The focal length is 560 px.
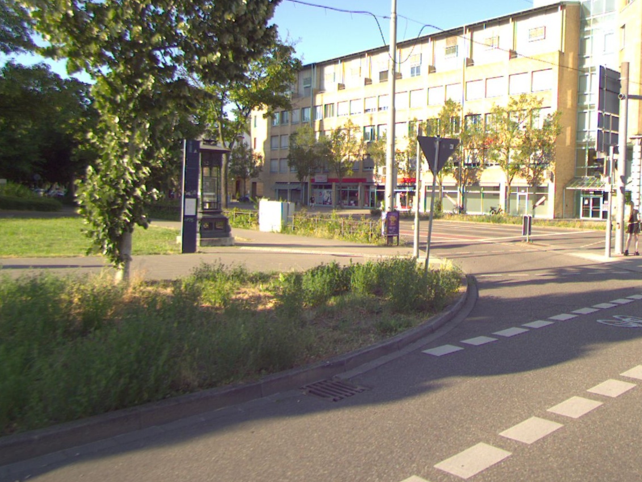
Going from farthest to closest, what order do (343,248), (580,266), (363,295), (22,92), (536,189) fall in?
1. (536,189)
2. (22,92)
3. (343,248)
4. (580,266)
5. (363,295)

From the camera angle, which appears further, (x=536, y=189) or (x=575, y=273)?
(x=536, y=189)

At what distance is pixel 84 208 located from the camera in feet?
26.9

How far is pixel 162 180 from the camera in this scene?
8.51m

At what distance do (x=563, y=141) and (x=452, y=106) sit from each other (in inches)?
447

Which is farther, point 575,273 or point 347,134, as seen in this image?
point 347,134

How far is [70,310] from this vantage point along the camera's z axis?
6.83 meters

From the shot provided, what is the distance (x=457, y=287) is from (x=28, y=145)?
174 feet

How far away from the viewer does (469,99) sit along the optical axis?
191 ft

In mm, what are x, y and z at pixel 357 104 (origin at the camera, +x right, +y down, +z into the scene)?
(4927, -17142, 72735)

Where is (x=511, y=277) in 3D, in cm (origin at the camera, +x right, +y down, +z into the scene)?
(427, 79, 1226)

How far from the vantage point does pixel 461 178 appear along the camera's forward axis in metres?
59.4

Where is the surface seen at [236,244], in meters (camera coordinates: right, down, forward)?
(-2.52, 0.08, 17.68)

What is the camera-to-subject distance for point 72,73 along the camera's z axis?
8015mm

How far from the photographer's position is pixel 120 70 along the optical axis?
7.83 m

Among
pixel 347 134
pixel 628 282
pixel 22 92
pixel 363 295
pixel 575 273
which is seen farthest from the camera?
pixel 347 134

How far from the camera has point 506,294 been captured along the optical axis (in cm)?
994

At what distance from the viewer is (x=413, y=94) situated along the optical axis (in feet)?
213

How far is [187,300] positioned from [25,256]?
689 cm

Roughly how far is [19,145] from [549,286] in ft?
173

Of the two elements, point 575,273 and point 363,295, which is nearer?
point 363,295

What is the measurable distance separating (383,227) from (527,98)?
32743 mm

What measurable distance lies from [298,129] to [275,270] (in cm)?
6592
